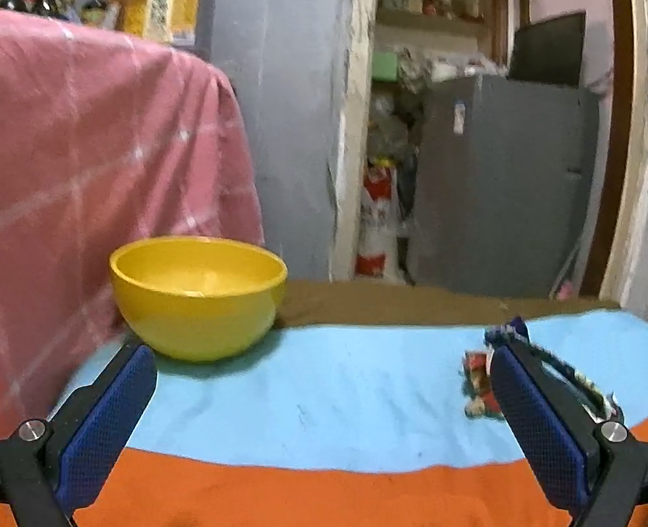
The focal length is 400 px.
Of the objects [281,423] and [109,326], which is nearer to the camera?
[281,423]

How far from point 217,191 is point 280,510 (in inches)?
16.57

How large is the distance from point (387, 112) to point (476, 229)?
2.434 feet

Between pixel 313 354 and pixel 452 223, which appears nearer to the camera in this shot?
pixel 313 354

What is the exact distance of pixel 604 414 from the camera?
0.655 ft

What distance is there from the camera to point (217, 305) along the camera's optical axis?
0.809 ft

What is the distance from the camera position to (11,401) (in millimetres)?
183

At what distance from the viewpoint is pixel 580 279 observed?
1102 mm

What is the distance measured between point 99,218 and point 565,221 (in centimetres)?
130.3

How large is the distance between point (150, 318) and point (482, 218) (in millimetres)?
1099

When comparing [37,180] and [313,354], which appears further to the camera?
[313,354]

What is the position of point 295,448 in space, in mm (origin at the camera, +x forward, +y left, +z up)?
(213, 16, -108)

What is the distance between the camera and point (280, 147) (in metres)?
0.722

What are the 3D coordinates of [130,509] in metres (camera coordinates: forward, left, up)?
(0.152, 0.093, -0.123)

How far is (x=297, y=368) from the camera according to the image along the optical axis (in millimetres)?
285

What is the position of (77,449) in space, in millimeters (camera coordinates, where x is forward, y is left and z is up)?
(63, 49, -38)

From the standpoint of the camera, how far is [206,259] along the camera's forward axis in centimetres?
36.0

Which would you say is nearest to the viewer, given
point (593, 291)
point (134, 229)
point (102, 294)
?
point (102, 294)

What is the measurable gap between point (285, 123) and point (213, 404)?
1.915ft

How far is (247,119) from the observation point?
2.306 feet

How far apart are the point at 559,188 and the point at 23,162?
1.328 m

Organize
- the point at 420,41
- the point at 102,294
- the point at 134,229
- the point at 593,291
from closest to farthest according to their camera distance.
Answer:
the point at 102,294, the point at 134,229, the point at 593,291, the point at 420,41

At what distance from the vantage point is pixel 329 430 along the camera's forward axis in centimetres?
22.9
